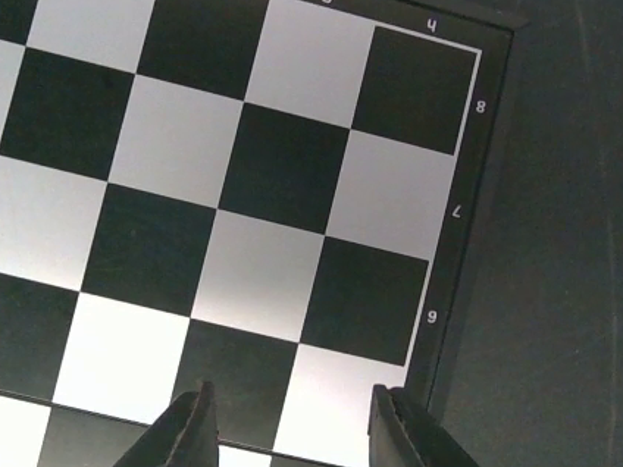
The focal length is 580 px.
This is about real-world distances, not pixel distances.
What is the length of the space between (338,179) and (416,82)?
3.7 cm

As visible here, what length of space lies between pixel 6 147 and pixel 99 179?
0.027 m

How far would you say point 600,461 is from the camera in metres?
0.193

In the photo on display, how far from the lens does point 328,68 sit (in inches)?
6.50

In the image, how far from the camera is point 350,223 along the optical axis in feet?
0.545

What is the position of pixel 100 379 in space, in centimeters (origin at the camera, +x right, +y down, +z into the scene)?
(-5.9, 4.1, 15.7)

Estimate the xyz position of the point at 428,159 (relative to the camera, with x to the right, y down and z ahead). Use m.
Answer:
(0.034, -0.022, 0.169)

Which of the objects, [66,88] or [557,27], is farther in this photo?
[557,27]

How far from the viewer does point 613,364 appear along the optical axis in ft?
0.634

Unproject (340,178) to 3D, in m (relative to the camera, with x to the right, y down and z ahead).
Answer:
(0.008, -0.016, 0.166)

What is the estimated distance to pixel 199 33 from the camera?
160mm

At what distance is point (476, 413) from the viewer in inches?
7.37

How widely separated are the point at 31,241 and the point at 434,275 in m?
0.114

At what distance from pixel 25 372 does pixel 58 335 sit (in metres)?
0.013

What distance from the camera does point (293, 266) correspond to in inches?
6.46

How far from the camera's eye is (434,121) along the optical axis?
169 mm

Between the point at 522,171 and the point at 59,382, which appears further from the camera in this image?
the point at 522,171

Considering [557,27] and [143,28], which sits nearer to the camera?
[143,28]

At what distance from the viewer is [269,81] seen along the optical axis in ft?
0.535

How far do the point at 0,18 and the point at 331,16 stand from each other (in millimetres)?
93

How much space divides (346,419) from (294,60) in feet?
0.340
